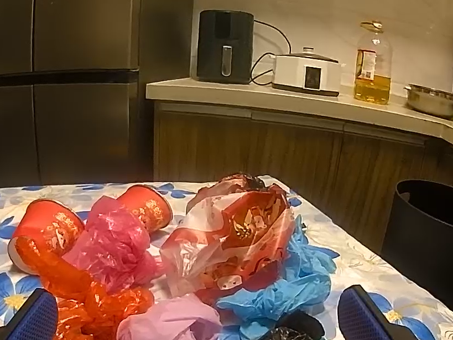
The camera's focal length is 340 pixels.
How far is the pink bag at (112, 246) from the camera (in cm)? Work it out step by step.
Real span ≈ 9.0 cm
Edge pixels: (85, 225), (154, 279)
Apparent span = √((154 − 85)² + (279 − 225)²) = 88 px
Depth = focal length × real span / apparent span = 340 × 9.0 / 88 = 34.8 cm
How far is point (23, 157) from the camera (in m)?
1.117
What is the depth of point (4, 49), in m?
0.984
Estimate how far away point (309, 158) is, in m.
1.033
